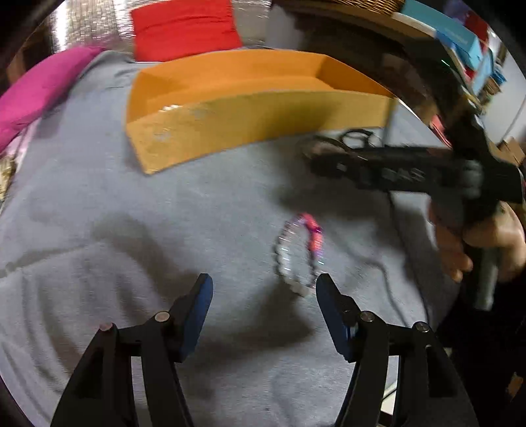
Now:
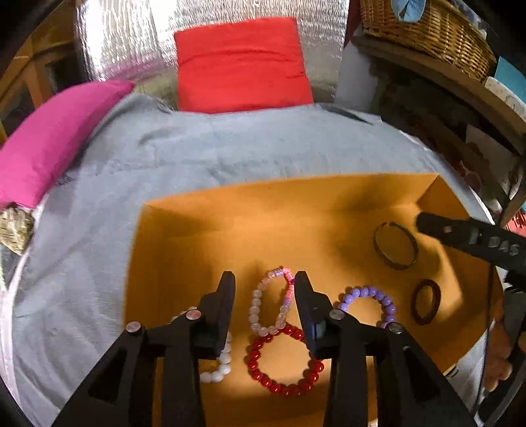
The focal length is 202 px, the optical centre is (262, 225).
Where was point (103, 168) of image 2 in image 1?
[88, 95]
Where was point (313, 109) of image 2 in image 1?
[243, 49]
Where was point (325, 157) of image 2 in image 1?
hidden
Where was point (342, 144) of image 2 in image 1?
hidden
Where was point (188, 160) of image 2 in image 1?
hidden
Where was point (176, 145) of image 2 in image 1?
hidden
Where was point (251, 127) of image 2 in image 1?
hidden
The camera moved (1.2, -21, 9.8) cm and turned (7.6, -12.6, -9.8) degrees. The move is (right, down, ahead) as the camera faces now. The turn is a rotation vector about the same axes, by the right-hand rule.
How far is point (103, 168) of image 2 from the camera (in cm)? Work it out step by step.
In image 1: (88, 95)
Lens distortion: too large to triangulate
Estimated depth: about 27.1 cm
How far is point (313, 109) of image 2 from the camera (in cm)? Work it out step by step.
In image 1: (243, 49)
Lens distortion: too large to triangulate
Estimated depth: about 44.5 cm
